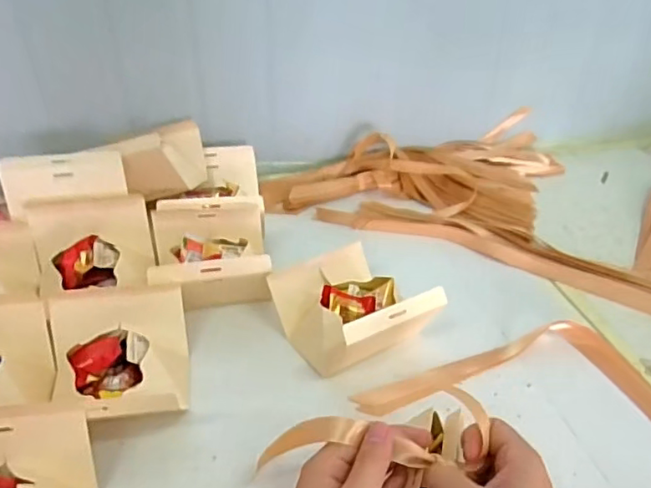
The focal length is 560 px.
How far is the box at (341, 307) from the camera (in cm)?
59.9
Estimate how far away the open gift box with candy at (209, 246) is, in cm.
65.0
